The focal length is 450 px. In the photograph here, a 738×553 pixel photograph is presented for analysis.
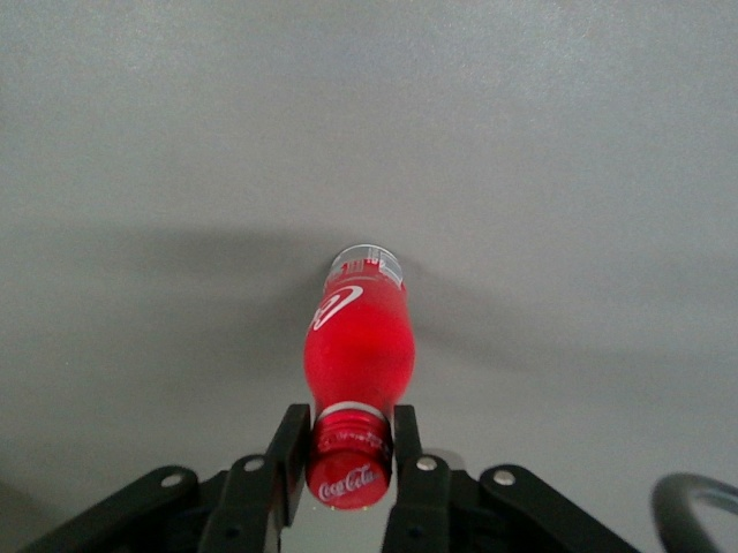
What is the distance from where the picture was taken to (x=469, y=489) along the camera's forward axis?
4.11 inches

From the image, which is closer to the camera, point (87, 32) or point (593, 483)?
point (87, 32)

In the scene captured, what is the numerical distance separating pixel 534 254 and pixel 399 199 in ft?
0.319

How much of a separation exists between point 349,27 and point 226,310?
0.201 metres

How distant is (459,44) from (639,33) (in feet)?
0.342

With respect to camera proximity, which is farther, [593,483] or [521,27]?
[593,483]

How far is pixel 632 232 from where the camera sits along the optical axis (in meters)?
0.290

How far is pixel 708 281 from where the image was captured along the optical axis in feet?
0.978

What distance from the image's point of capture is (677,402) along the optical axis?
1.070 ft

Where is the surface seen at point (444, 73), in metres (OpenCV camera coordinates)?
(0.042, -0.123, 0.265)

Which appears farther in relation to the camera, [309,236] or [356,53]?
[309,236]

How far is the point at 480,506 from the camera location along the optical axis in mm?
101

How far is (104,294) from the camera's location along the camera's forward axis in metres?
0.314

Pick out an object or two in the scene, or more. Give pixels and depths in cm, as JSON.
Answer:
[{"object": "coke bottle", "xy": [356, 345], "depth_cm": 16.7}]

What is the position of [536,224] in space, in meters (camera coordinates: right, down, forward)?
(0.106, -0.035, 0.290)

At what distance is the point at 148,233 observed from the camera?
300 mm

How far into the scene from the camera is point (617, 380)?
0.322 metres

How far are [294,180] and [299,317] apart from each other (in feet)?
0.313
